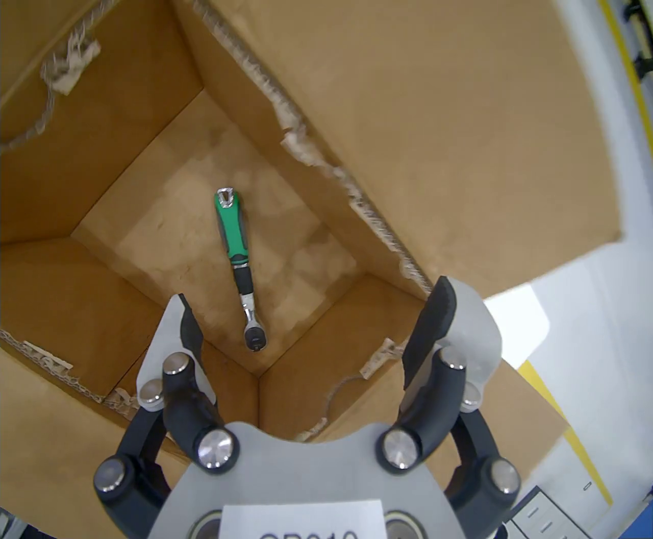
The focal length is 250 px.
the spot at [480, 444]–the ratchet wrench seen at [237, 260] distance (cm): 27.1
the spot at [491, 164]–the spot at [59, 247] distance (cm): 37.8
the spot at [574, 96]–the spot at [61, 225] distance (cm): 41.2
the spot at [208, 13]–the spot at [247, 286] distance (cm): 24.4
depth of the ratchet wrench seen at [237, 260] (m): 0.291
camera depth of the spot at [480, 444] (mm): 72
